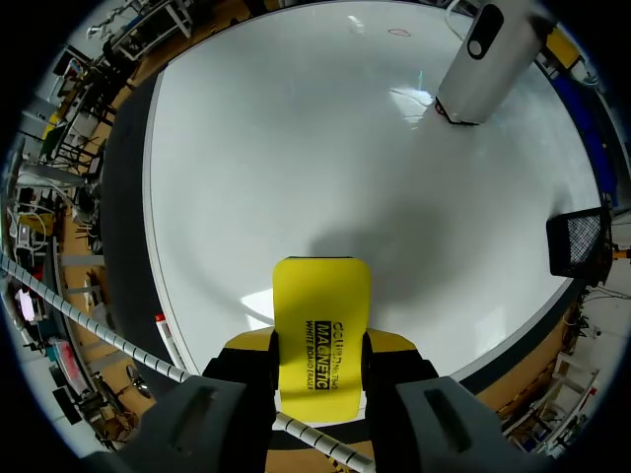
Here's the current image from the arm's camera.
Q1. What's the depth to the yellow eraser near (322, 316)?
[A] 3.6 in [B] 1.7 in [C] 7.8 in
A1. A

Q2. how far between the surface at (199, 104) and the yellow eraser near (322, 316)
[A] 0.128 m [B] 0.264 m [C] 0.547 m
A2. B

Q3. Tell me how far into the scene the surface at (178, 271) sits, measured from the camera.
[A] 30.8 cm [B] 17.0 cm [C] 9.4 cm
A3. B

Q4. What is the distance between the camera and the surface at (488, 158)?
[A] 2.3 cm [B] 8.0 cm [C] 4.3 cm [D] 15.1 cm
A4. D

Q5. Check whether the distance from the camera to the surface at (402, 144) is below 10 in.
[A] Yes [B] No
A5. A

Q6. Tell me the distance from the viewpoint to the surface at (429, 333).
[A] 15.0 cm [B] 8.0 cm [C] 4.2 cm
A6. A

